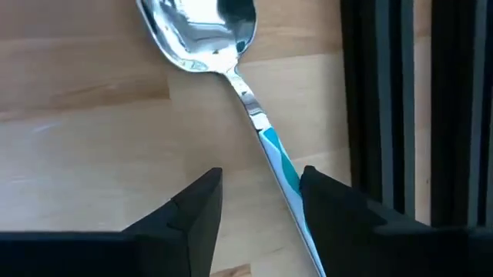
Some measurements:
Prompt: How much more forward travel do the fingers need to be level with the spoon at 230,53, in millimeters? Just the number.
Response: 11

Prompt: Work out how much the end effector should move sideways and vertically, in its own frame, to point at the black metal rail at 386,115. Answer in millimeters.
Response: right 53; up 26

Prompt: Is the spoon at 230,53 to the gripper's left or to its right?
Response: left

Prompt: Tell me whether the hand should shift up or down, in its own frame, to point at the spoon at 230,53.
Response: up

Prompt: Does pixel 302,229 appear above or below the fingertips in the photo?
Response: below

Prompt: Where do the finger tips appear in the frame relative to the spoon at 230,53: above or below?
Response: below

